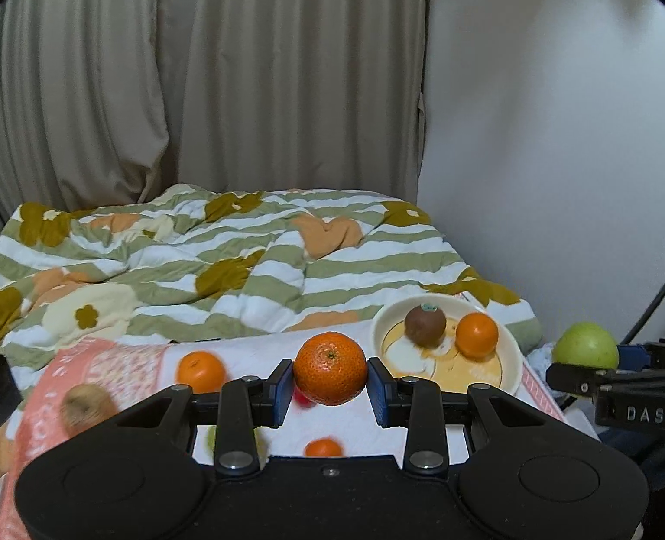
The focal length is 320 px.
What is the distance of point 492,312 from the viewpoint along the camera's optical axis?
0.60 meters

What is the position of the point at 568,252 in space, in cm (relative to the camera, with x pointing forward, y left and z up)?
(69.3, -62.5, 6.0)

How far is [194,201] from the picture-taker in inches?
44.98

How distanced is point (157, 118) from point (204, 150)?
0.27 meters

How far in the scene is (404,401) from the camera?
10.2 centimetres

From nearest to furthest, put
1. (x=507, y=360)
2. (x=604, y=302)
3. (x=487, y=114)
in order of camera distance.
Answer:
(x=507, y=360) < (x=604, y=302) < (x=487, y=114)

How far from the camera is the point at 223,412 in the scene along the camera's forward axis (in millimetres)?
80

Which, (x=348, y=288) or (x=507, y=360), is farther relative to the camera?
(x=348, y=288)

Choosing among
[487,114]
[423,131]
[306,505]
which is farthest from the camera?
[423,131]

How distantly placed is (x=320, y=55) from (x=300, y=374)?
54.17 inches

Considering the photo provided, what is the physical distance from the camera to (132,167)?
1.10 meters

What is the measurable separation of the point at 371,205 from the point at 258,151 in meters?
0.56

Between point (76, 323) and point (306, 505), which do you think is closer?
point (306, 505)

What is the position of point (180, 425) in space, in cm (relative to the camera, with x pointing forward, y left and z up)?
(7.4, 4.2, -4.2)

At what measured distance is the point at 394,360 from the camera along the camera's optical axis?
377 millimetres

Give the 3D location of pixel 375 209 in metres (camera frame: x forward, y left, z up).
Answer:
(1.161, -0.157, 0.222)

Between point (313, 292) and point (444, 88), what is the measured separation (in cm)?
97.4

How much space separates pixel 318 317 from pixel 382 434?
0.38 m

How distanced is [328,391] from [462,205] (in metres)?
1.16

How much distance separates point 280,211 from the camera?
1117 mm

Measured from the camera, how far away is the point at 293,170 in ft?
4.61

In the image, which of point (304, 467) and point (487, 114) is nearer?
point (304, 467)

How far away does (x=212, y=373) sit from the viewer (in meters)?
0.31
